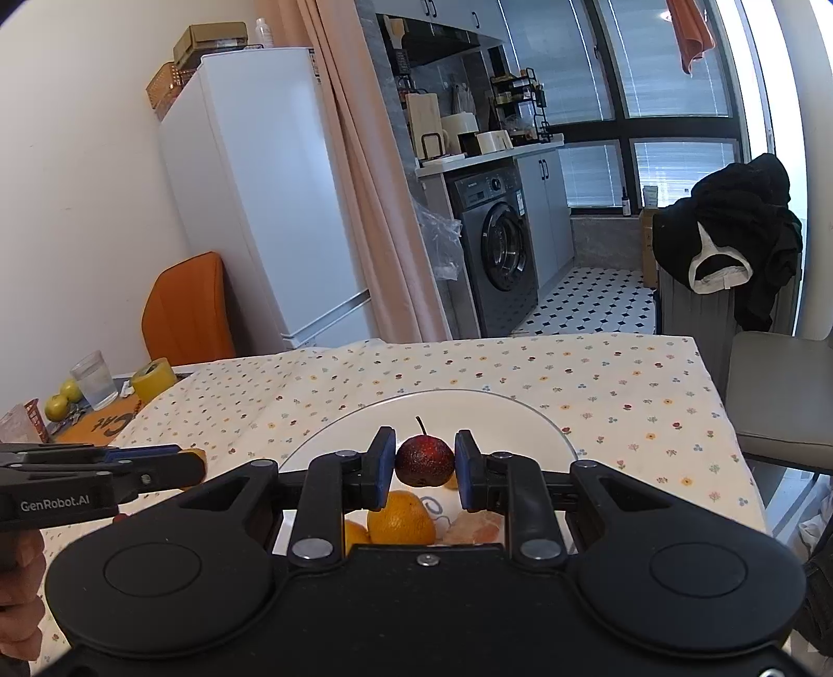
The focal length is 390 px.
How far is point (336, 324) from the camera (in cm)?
117.3
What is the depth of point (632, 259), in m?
2.270
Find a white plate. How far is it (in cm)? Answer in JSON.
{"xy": [501, 424], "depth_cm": 26.4}
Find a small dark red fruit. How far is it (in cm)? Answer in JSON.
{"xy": [423, 456], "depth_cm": 12.5}
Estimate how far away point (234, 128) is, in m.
0.815
